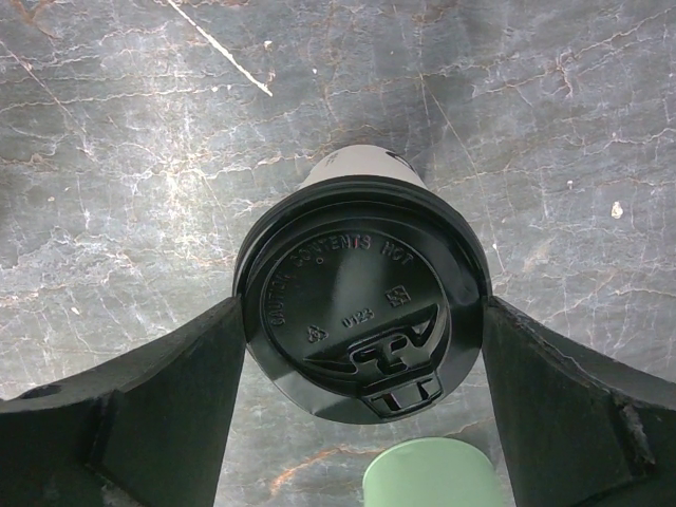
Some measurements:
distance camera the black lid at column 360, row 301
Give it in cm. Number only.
14.4
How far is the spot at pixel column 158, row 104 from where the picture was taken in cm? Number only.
23.5
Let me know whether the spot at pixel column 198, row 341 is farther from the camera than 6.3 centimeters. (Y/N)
Y
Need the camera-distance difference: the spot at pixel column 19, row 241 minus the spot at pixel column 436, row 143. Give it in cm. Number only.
3.8
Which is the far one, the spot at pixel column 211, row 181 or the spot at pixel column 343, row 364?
spot at pixel column 211, row 181
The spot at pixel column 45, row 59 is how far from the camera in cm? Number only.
22.8
